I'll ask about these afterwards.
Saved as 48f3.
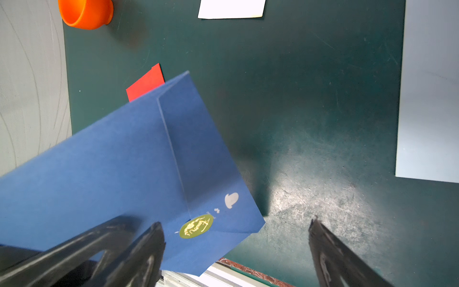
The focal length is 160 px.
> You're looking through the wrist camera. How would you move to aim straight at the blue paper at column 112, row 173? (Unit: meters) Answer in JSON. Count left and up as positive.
{"left_m": 0.061, "up_m": 0.038}
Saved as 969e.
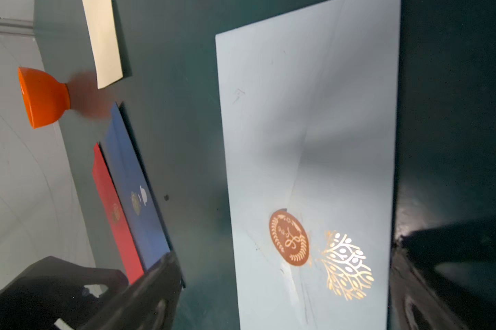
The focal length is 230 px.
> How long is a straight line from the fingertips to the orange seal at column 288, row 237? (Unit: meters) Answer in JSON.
{"answer_m": 0.040}
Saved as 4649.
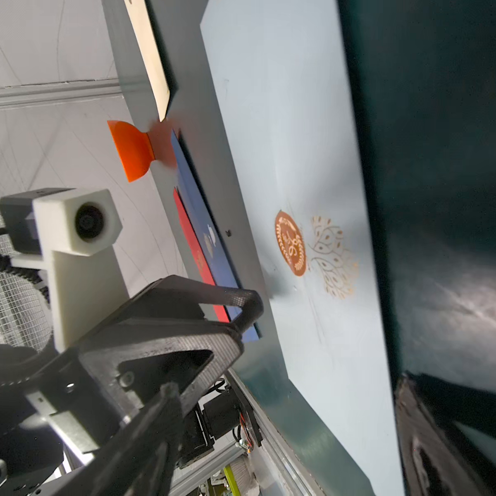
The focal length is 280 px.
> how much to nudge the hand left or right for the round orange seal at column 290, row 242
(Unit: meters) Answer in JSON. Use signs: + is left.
{"left_m": -0.002}
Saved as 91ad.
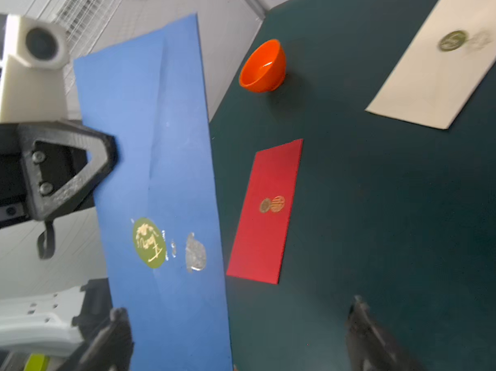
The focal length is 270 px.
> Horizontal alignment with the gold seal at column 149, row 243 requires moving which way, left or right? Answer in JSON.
{"answer": "left"}
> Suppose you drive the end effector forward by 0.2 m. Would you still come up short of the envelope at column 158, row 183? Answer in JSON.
{"answer": false}
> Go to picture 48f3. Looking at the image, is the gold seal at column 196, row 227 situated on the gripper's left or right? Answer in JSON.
{"answer": "left"}
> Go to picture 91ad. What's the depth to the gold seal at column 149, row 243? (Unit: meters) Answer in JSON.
{"answer_m": 0.174}
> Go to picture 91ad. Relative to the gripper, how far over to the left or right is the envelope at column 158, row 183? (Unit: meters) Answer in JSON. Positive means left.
{"left_m": 0.046}
